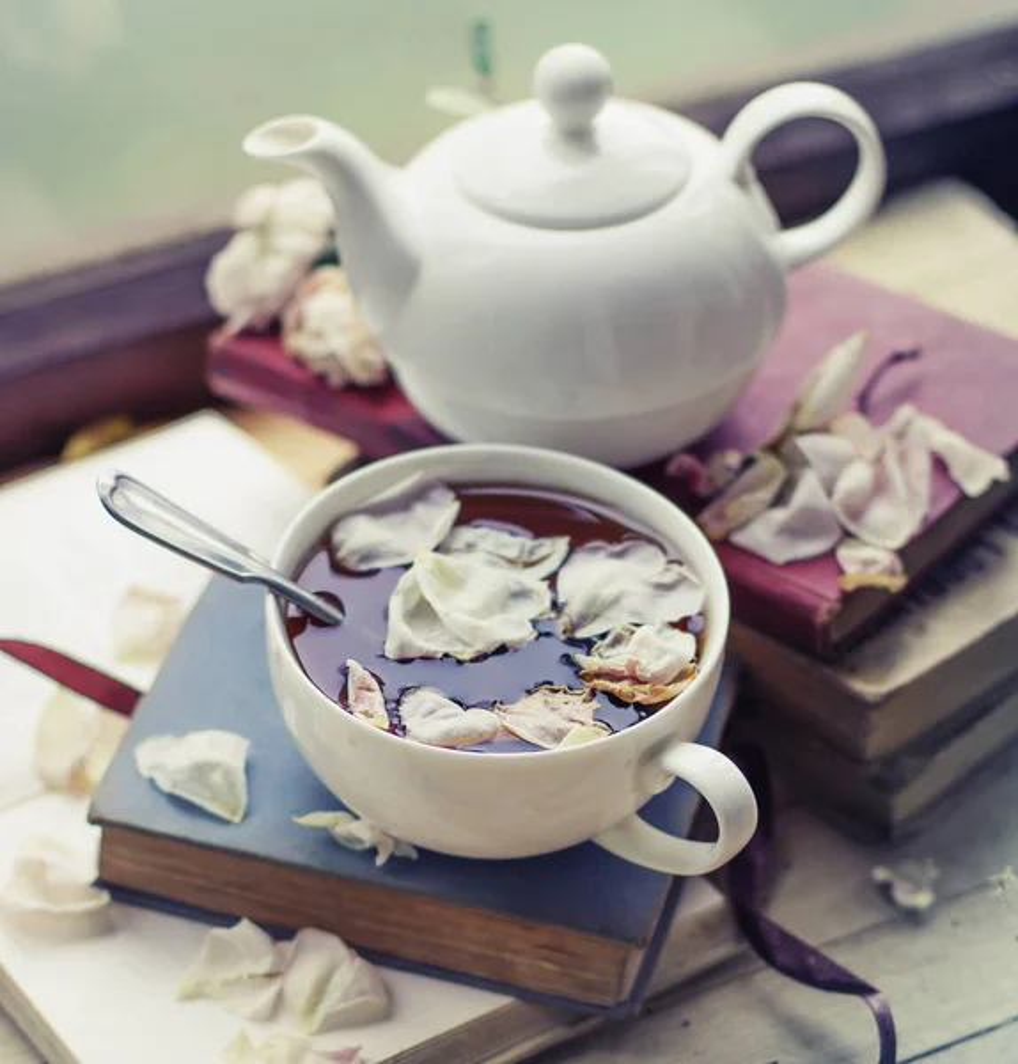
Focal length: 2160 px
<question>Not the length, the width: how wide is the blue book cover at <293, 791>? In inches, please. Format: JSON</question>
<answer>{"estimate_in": 4.8}</answer>
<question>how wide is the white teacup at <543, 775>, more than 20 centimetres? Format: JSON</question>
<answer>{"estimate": false}</answer>
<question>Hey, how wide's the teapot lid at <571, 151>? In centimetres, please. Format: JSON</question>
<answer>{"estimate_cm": 6.2}</answer>
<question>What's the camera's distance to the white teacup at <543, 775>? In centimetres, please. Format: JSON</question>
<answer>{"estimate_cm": 50.3}</answer>
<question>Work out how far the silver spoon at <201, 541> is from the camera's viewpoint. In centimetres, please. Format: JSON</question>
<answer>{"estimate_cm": 55.0}</answer>
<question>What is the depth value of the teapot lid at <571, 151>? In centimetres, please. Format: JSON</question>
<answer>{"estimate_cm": 59.2}</answer>
